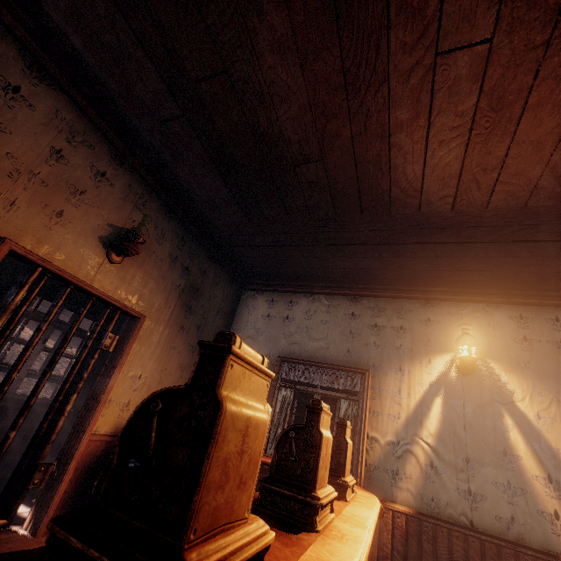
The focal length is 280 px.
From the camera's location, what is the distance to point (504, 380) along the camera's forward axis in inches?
149

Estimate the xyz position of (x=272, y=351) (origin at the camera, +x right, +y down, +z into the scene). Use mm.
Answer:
(-151, 1299, 5102)

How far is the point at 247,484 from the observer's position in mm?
794

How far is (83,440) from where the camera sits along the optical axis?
9.74 ft

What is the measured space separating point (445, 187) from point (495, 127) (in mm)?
674

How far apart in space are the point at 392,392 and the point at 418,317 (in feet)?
4.18

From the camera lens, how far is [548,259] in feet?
11.6

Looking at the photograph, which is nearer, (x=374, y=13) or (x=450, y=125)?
(x=374, y=13)

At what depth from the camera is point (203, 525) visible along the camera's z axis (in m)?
0.61

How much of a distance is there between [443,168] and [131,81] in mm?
3162

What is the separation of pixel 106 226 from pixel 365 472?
14.8ft

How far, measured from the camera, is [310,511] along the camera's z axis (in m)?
1.44

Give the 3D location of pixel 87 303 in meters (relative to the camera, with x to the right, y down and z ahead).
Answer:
(-2.12, 0.25, 3.07)

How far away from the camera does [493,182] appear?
2781 mm

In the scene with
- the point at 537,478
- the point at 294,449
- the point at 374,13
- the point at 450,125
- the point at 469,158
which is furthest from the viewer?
the point at 537,478

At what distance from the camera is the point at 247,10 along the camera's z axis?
2031mm

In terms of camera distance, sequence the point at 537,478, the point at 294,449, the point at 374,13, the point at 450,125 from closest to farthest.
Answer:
the point at 294,449 < the point at 374,13 < the point at 450,125 < the point at 537,478

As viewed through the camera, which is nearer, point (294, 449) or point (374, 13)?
point (294, 449)

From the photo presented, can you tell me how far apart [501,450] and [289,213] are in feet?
13.1

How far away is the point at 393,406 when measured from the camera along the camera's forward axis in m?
4.06

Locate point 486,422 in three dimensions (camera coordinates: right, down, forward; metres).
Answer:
(2.67, 1.84, 3.64)

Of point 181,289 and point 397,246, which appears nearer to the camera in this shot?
point 397,246

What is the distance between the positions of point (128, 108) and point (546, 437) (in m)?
6.10
